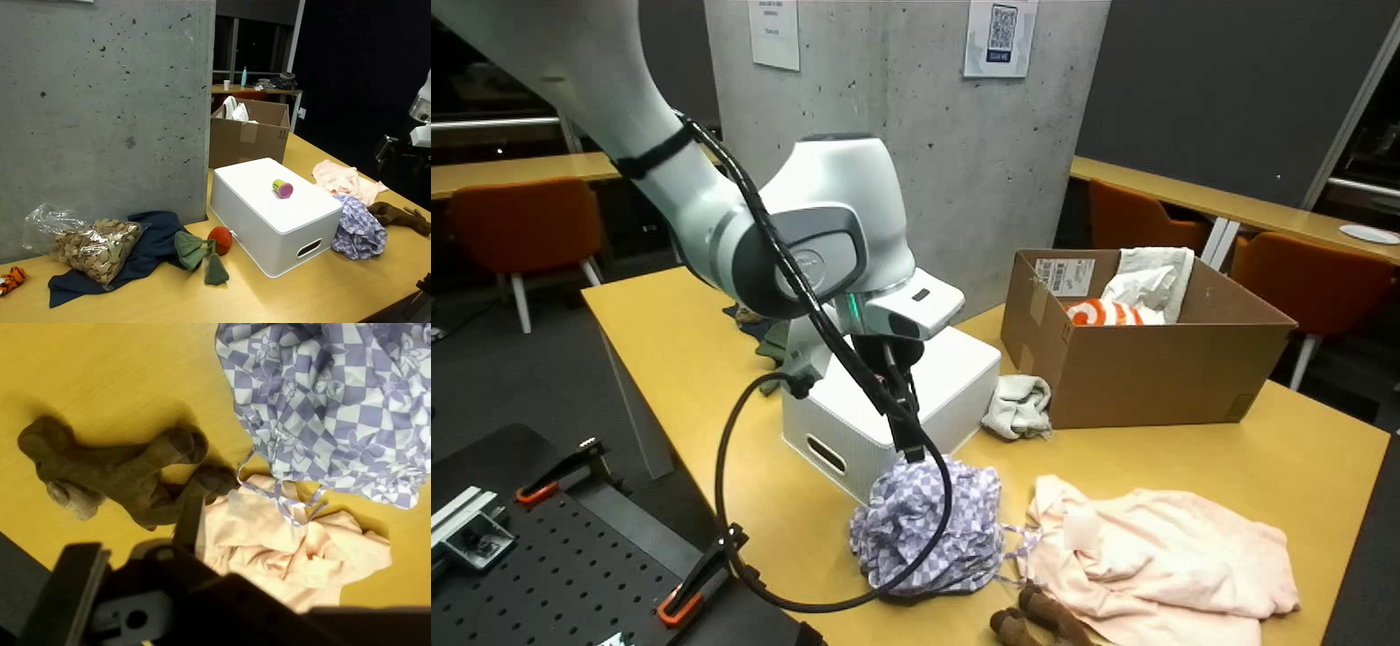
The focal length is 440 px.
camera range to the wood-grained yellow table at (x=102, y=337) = 425 mm
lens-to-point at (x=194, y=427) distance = 473 mm
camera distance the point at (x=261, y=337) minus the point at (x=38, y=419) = -126 mm
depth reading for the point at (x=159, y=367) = 436 mm
